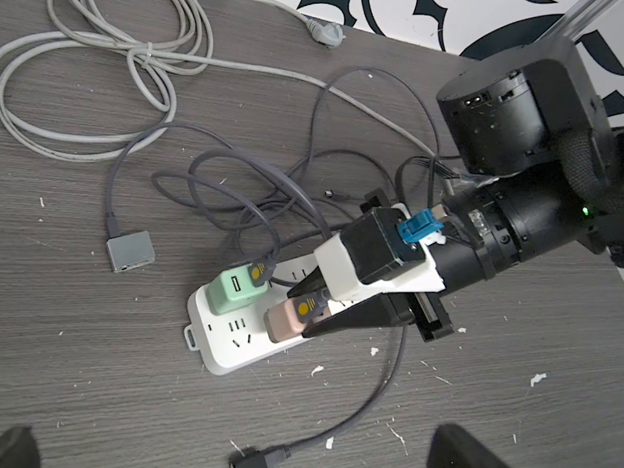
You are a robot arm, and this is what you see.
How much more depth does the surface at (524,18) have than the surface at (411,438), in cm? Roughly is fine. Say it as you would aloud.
Forty-five centimetres

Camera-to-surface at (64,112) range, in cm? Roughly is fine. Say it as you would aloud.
Thirty-eight centimetres

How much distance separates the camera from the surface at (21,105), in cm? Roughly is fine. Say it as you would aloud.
Thirty-six centimetres

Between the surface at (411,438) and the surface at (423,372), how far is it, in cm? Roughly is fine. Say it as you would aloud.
Seven centimetres

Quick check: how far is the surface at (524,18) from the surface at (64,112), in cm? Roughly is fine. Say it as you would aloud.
Eighty-eight centimetres

